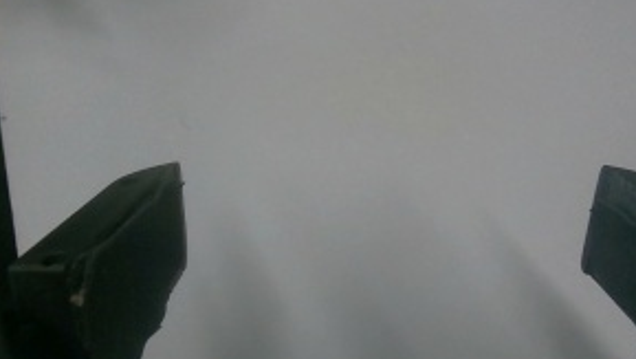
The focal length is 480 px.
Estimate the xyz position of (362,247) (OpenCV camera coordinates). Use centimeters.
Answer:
(1.5, 2.3, 16.1)

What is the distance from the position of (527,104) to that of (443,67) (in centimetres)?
4.3

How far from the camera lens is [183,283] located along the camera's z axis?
15.2cm

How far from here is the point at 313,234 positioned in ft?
0.54

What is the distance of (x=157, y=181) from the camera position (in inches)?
3.36

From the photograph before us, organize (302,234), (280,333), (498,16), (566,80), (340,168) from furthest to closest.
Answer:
(498,16) > (566,80) > (340,168) > (302,234) > (280,333)

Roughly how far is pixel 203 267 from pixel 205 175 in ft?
0.13

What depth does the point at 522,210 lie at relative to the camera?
0.17m

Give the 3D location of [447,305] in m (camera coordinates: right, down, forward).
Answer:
(0.040, 0.039, 0.148)

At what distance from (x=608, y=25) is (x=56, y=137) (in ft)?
0.94

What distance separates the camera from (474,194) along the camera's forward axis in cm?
17.8

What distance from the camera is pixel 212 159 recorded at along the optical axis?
18.7cm

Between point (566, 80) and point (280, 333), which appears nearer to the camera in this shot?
point (280, 333)

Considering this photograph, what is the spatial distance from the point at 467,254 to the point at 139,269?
11.6 cm

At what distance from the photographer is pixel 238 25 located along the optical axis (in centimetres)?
25.0

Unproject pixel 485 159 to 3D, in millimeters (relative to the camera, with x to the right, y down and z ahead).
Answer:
(67, -8, 190)

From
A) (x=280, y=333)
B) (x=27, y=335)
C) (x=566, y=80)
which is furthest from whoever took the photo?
(x=566, y=80)

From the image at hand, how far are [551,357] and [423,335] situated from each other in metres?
0.04

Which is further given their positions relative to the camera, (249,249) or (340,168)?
(340,168)

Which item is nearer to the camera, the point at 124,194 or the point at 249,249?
the point at 124,194

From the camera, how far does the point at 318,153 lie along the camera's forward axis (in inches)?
7.49

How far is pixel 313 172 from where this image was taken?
0.601 ft

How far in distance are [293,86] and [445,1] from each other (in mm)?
121
